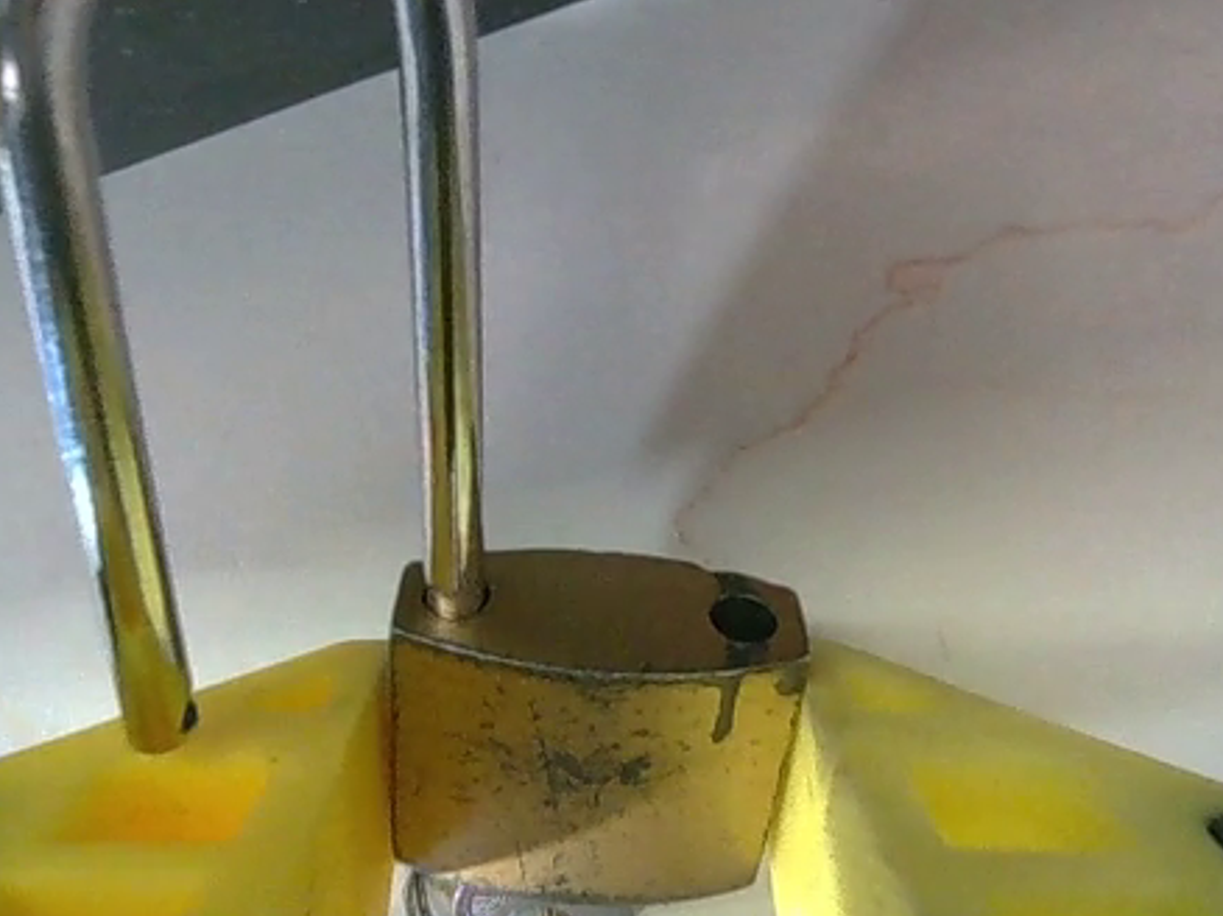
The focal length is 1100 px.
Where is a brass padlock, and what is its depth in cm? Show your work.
Pixel: (593, 730)
Endpoints: (395, 727), (794, 727)
Size in pixels = 794 − 395 = 399 px
True size ≈ 2.9 cm
Distance from the camera = focal length × true size / size in pixels = 1100 × 2.9 / 399 = 8.0 cm
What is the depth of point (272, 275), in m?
0.10
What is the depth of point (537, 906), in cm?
9.5
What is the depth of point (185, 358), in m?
0.11
